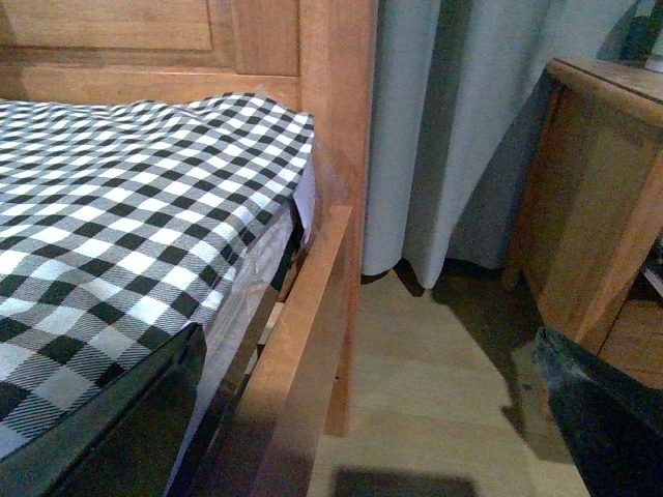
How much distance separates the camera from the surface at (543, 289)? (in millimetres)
705 mm
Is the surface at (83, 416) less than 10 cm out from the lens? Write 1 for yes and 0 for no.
1
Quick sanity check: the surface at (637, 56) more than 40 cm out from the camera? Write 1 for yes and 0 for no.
1
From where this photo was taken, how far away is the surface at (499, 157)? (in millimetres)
880 mm
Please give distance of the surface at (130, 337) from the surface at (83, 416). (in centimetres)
7.9 cm
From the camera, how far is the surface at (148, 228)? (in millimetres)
199 mm
